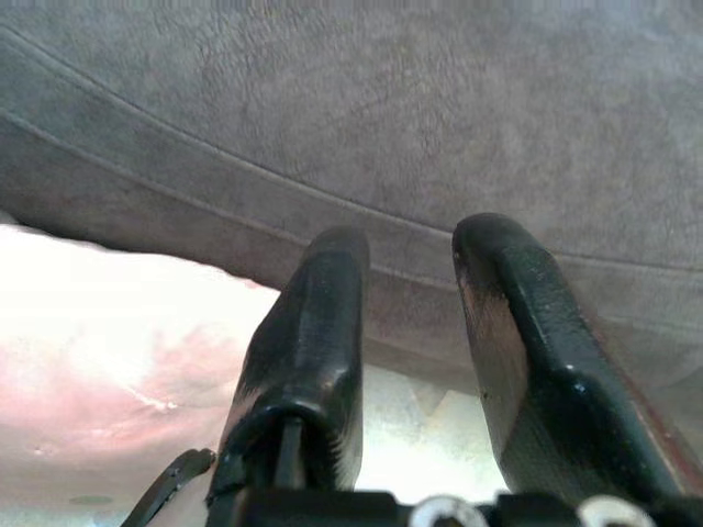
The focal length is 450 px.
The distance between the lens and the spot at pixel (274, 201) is 25 centimeters.
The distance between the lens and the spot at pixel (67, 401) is 27 centimeters.
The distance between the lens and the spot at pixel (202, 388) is 28 centimeters.
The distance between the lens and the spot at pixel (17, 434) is 27 centimeters.
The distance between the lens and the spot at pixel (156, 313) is 26 centimeters.
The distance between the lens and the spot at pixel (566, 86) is 26 centimeters.
